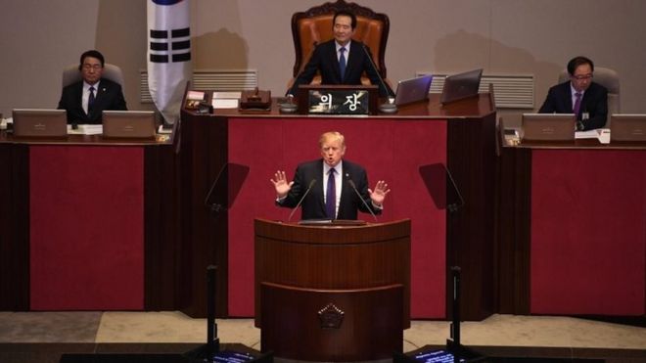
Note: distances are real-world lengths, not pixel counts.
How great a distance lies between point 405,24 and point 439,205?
8.15m

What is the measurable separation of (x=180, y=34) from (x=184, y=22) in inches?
4.5

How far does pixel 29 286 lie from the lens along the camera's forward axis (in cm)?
1792

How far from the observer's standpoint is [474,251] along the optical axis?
17562mm

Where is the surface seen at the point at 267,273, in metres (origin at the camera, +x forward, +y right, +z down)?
(15.13, -0.28, 0.47)

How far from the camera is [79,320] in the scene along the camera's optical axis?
58.1 feet

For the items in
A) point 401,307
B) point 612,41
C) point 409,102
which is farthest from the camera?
point 612,41

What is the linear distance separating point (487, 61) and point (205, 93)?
7.30 metres

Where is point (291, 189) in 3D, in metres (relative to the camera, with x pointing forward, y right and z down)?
(16.50, -0.18, 0.04)

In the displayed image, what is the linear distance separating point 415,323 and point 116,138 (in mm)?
2116

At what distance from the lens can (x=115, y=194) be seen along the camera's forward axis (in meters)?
17.7

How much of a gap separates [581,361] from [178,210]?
9.23 feet

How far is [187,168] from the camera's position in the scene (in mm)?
17578

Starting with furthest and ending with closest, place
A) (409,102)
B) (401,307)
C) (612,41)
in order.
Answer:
(612,41), (409,102), (401,307)

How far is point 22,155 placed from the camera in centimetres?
1766

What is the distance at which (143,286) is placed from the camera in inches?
706

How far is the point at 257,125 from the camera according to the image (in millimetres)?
17266

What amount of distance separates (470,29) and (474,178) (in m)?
7.92

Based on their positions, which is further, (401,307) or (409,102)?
(409,102)

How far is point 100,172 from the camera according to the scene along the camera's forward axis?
1770 cm

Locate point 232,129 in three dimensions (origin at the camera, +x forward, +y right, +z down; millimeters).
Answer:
(17281, -527, -302)

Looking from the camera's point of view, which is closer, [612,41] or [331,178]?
[331,178]
